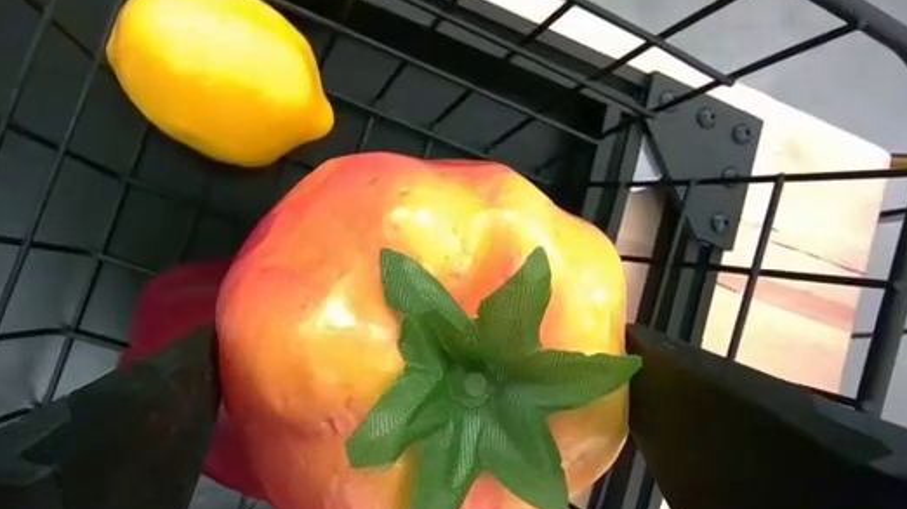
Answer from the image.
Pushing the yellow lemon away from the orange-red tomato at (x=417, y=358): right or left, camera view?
Left
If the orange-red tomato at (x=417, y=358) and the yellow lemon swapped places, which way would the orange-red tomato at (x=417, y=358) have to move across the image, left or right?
Left
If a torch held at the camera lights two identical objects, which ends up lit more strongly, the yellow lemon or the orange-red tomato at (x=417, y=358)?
The orange-red tomato
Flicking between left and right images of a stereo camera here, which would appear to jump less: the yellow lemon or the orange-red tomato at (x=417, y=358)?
The yellow lemon
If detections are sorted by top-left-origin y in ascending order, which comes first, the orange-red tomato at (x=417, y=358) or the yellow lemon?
The yellow lemon
